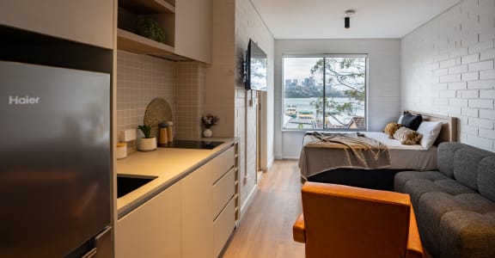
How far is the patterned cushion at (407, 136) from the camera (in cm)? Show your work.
Opposite edges: (394, 132), (419, 141)
Physical size ≈ 37.0 cm
Size in pixels = √((419 - 394)² + (141 - 132)²) = 27 px
Focal length ≈ 340 px
Distance = focal length · physical size / size in pixels = 340 · 37.0 / 27 = 465.9 cm
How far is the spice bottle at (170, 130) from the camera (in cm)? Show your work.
Opposite edges: (170, 121), (170, 142)
Physical size ≈ 18.2 cm
Size in pixels = 142 - 121 = 21 px
Distance = focal length · physical size / size in pixels = 340 · 18.2 / 21 = 294.7 cm
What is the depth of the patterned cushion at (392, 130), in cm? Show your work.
Opposite edges: (398, 123), (389, 137)
Physical size ≈ 27.7 cm
Size in pixels = √((398 - 389)² + (137 - 123)²) = 17 px
Distance = focal length · physical size / size in pixels = 340 · 27.7 / 17 = 554.0 cm
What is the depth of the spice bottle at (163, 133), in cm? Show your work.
Opposite edges: (163, 122), (163, 144)
Physical size ≈ 18.5 cm
Size in pixels = 144 - 122 = 22 px
Distance = focal length · physical size / size in pixels = 340 · 18.5 / 22 = 285.9 cm
